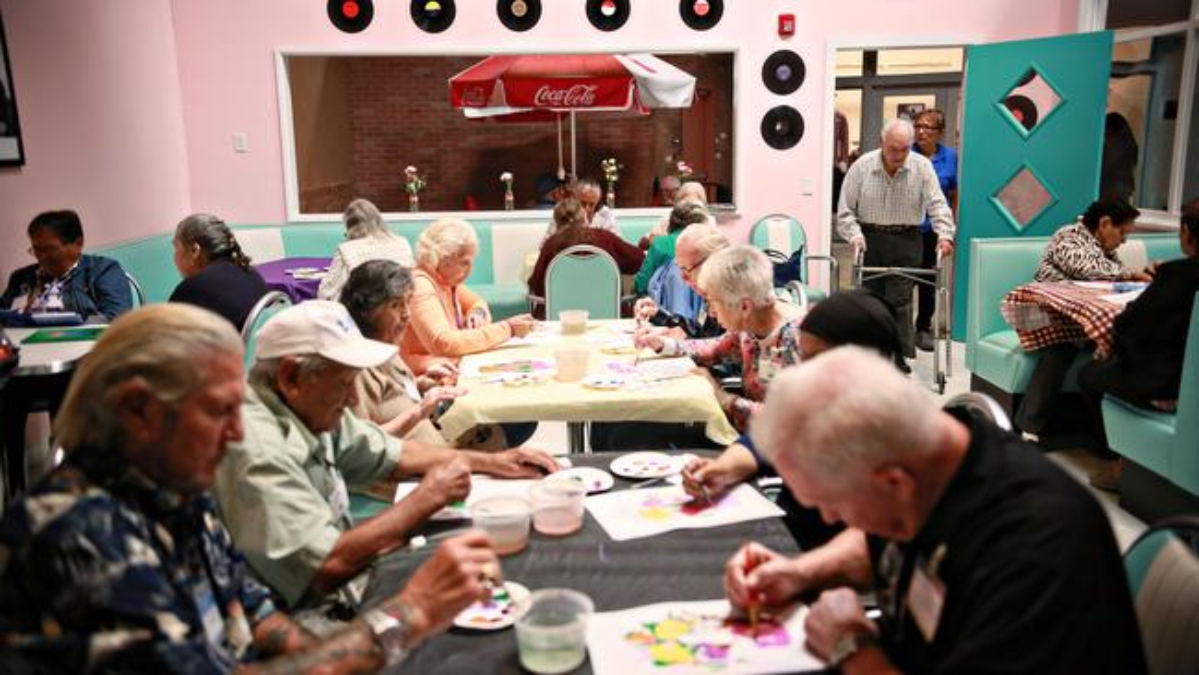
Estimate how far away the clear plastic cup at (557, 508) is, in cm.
172.3
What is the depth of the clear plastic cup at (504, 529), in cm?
164.3
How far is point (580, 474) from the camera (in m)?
2.010
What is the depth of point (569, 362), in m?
2.980
